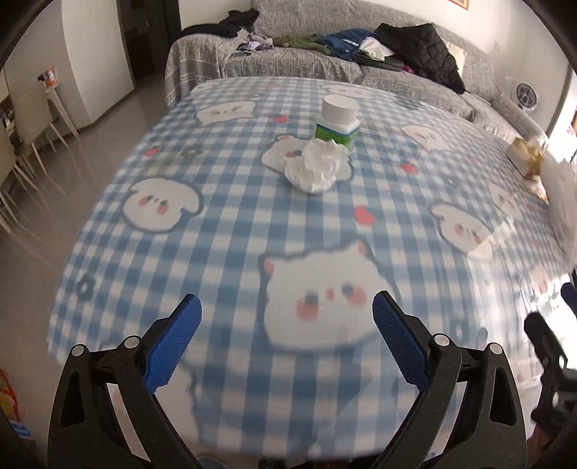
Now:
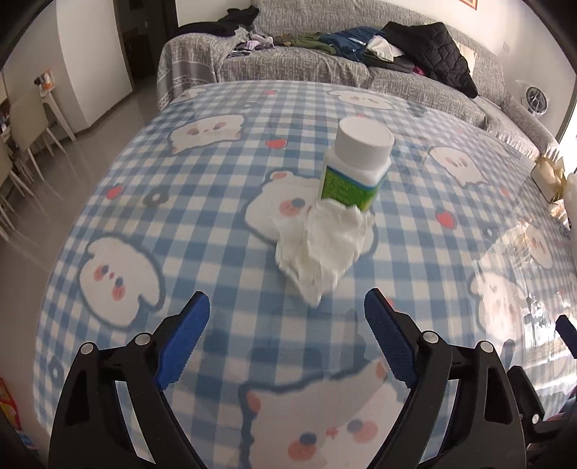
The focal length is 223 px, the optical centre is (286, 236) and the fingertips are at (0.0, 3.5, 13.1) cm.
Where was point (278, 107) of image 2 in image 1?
[281, 96]
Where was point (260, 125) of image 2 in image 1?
[268, 108]
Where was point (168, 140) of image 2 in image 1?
[195, 118]
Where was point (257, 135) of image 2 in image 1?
[266, 114]
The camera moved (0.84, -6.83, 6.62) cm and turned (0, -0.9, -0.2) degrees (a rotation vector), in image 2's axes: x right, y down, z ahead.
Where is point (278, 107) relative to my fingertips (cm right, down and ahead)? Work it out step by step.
In image 1: (281, 96)
Lens distortion: too large to triangulate
Estimated depth ≈ 27.3 cm
Right of the camera ≈ -1.1 cm
Down from the camera ≈ -18.1 cm
From the fingertips = (right, down, depth) - fingertips = (-1.1, -18.1, 27.3) - (0.0, 3.5, 13.1) = (-1.1, -21.6, 14.2) cm
Between the fingers? no
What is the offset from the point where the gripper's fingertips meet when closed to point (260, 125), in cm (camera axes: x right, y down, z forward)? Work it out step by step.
In image 1: (268, 108)
Lens distortion: too large to triangulate
Estimated depth ≈ 24.2 cm
Right of the camera ≈ -3.1 cm
Down from the camera ≈ -13.3 cm
From the fingertips = (right, down, depth) - fingertips = (-3.1, -13.3, 24.2) - (0.0, 3.5, 13.1) = (-3.1, -16.8, 11.1) cm
Between the fingers? no
